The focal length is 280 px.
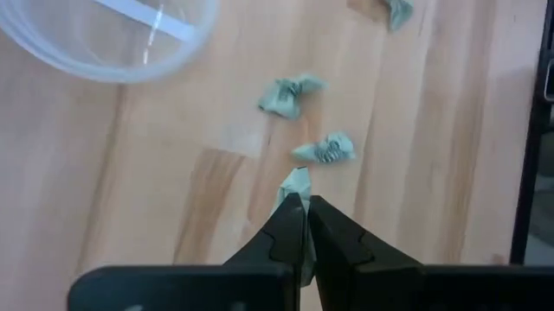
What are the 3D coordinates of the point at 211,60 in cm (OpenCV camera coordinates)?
(-5.0, -7.2, 20.4)

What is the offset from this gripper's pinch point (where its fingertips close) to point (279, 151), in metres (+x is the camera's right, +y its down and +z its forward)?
(-0.010, -0.024, 0.110)

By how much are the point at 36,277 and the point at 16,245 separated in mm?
24

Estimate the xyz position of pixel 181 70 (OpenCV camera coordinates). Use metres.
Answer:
(-0.070, -0.062, 0.198)

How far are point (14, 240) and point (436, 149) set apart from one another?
32.9 centimetres

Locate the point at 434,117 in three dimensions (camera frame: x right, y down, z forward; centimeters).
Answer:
(14.4, -3.8, 26.0)

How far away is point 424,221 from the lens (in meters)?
0.258

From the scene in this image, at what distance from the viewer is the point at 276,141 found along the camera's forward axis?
21.9 centimetres

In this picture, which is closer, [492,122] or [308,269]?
[308,269]

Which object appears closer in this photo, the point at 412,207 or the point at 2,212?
the point at 2,212

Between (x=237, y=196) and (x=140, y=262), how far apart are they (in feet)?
0.262

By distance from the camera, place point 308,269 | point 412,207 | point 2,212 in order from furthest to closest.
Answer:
point 412,207 → point 2,212 → point 308,269

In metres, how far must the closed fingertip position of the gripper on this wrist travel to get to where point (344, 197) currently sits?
0.134

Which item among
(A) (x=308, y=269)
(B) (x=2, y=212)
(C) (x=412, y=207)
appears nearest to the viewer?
(A) (x=308, y=269)

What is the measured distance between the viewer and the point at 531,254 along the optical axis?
29.7cm

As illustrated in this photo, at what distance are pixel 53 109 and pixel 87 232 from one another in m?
0.083

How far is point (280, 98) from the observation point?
0.212 meters

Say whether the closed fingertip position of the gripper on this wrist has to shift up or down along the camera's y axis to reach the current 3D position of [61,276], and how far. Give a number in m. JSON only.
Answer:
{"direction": "down", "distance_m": 0.057}

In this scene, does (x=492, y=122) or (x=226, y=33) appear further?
(x=492, y=122)

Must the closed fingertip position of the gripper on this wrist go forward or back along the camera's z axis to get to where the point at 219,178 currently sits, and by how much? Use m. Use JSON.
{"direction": "forward", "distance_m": 0.097}

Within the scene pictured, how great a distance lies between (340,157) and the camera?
22.8 cm

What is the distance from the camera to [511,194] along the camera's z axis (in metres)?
0.287

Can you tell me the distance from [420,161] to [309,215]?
20.5 cm

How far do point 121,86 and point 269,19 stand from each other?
4.68 inches

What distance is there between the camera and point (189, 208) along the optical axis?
0.660 feet

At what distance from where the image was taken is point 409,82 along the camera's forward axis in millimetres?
252

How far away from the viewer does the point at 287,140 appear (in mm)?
221
